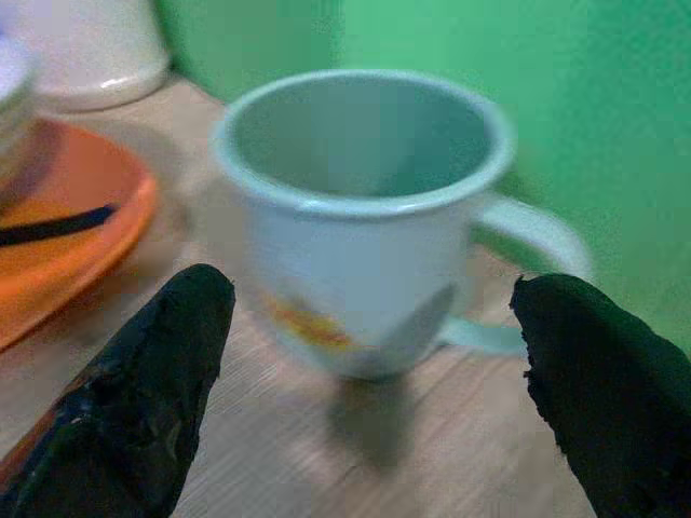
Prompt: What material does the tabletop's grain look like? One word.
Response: Wood

Prompt: Of the mug at pixel (x=363, y=216) and the spot at (x=30, y=396), which one is farther from the camera?
Response: the spot at (x=30, y=396)

Prompt: The spot at (x=315, y=397) and the mug at pixel (x=363, y=216): distance?
Response: 7.4 cm

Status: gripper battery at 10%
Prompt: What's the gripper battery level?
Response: The gripper battery is at 10%.

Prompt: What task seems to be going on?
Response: Grasping a pale mug

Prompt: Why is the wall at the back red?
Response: The wall at the back is green, not red.

Prompt: Is the camera closer to the spot at (x=55, y=188) than to the spot at (x=315, y=397)?
Response: no

